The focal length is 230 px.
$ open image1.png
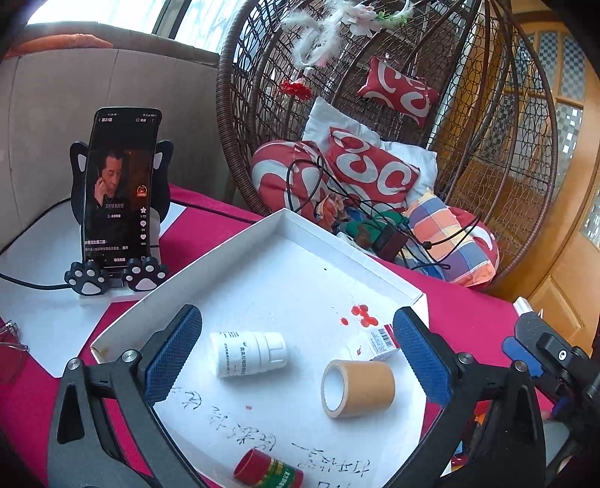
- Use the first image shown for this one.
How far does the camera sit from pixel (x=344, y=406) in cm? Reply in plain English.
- Pixel (x=344, y=406) is at a depth of 14.0 cm.
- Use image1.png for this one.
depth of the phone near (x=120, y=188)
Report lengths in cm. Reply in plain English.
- As far as I can tell, the phone near (x=120, y=188) is 15.9 cm from the camera.
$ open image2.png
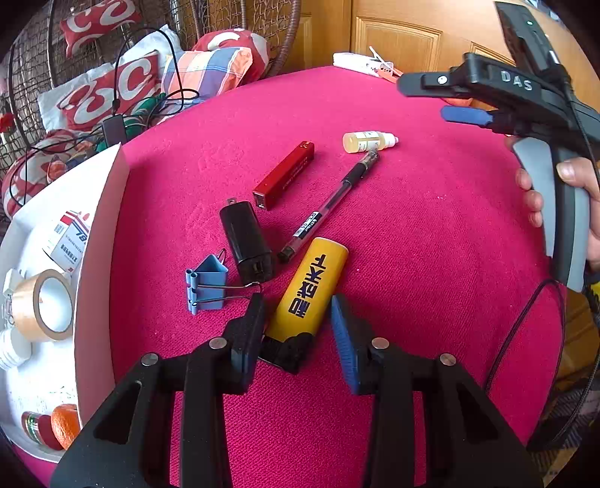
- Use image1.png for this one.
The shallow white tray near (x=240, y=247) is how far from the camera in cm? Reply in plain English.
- Along the camera's viewing axis, the shallow white tray near (x=240, y=247) is 26.6 cm out.
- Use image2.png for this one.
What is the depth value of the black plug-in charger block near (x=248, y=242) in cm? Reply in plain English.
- Along the camera's viewing axis, the black plug-in charger block near (x=248, y=242) is 11.8 cm out.
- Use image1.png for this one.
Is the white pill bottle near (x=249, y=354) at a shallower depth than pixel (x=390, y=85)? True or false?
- true
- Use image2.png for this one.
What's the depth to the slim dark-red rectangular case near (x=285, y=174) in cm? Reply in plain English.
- Seen from the camera, the slim dark-red rectangular case near (x=285, y=174) lies at a depth of 17.1 cm.
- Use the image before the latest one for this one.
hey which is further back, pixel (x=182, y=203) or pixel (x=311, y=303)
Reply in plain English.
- In terms of distance to the camera, between pixel (x=182, y=203) and pixel (x=311, y=303) the larger belongs to pixel (x=182, y=203).
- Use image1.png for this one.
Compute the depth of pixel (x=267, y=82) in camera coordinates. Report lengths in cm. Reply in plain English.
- The range from the camera to pixel (x=267, y=82) is 50.3 cm.
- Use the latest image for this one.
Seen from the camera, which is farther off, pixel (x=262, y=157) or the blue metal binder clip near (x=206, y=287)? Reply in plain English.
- For pixel (x=262, y=157) versus the blue metal binder clip near (x=206, y=287), the deeper object is pixel (x=262, y=157).
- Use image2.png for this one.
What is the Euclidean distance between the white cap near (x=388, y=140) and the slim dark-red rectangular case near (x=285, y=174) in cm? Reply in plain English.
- The 3D distance between the white cap near (x=388, y=140) and the slim dark-red rectangular case near (x=285, y=174) comes to 12.0 cm.
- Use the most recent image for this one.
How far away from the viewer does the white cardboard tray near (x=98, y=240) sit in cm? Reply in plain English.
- Measured from the camera, the white cardboard tray near (x=98, y=240) is 12.2 cm away.
